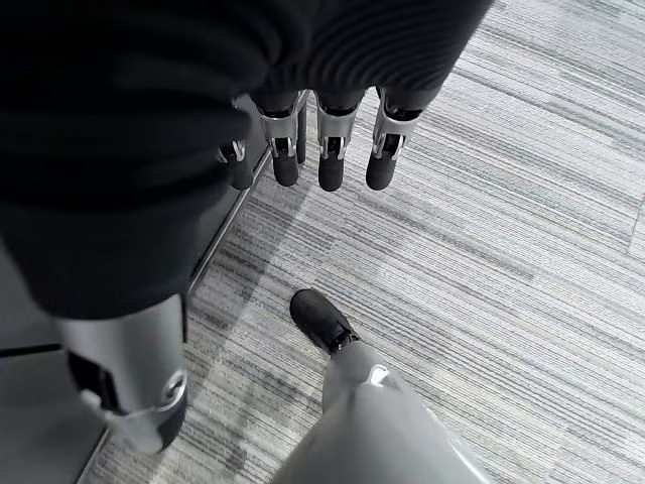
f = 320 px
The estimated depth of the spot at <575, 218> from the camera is 57.0 cm.
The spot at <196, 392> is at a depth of 54.4 cm.
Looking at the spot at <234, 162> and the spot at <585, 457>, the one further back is the spot at <585, 457>.
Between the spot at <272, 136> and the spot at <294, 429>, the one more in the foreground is the spot at <272, 136>.
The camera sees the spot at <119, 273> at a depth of 6.3 cm.
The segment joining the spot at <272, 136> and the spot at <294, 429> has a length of 50.5 cm.
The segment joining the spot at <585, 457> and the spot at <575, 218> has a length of 39.5 cm.
